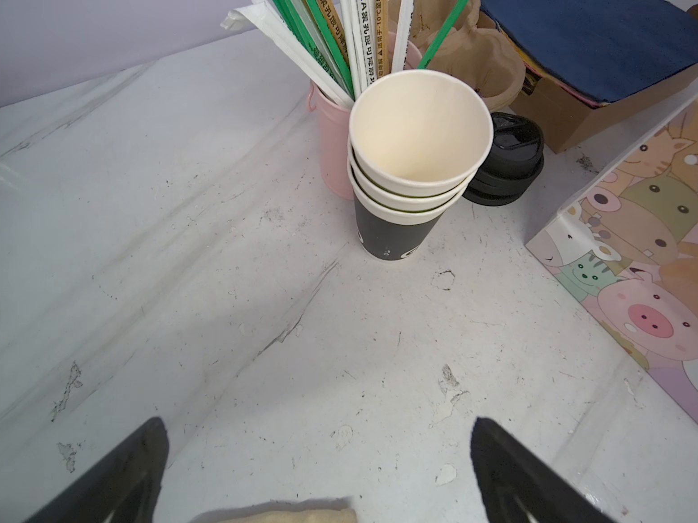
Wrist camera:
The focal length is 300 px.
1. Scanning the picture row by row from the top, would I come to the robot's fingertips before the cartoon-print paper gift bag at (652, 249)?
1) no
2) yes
1
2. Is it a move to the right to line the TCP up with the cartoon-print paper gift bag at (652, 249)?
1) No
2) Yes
2
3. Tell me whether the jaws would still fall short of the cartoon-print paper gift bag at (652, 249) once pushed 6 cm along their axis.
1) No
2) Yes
2
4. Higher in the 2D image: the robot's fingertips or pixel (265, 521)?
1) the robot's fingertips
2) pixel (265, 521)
1
